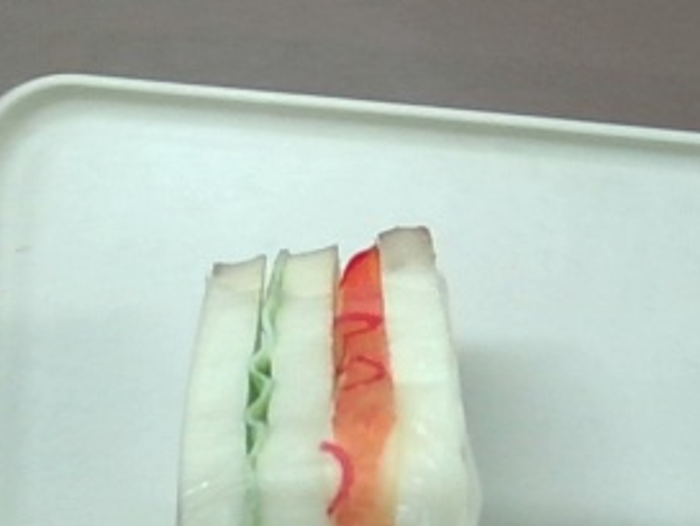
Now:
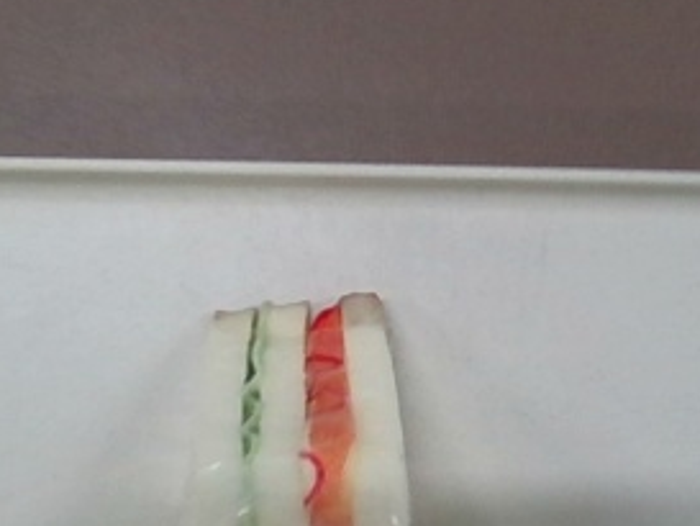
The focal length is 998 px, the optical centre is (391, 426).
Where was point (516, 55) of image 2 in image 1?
out of view
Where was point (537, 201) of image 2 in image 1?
out of view
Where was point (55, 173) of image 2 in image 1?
[295, 109]
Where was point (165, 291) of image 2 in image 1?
[380, 223]
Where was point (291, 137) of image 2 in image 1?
[506, 93]
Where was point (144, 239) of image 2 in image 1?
[367, 175]
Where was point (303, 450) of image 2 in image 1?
moved
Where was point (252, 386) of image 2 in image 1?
moved
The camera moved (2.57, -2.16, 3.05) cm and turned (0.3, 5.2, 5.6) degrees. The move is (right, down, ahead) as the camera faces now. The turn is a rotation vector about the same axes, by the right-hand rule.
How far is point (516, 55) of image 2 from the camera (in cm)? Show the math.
Match in image 1: out of view, so can't triangulate
Depth ≈ 28.0 cm
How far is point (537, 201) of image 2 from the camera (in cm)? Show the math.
Match in image 1: out of view, so can't triangulate
Depth ≈ 28.3 cm
